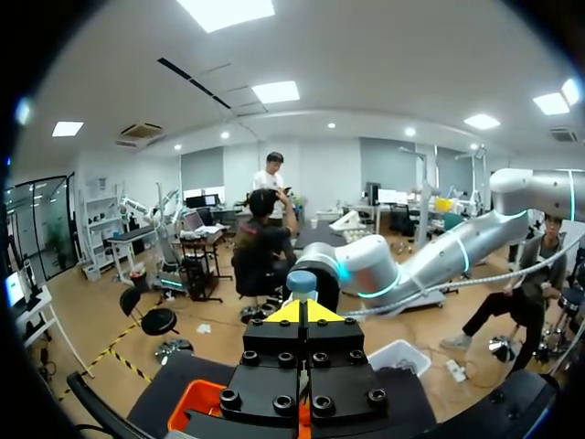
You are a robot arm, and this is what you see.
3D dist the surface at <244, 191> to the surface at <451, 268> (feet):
17.0
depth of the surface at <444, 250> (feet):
1.0
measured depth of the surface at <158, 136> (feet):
9.7
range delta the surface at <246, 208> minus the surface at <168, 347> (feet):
9.6
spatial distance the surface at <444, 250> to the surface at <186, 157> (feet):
20.9
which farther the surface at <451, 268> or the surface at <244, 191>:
surface at <244, 191>
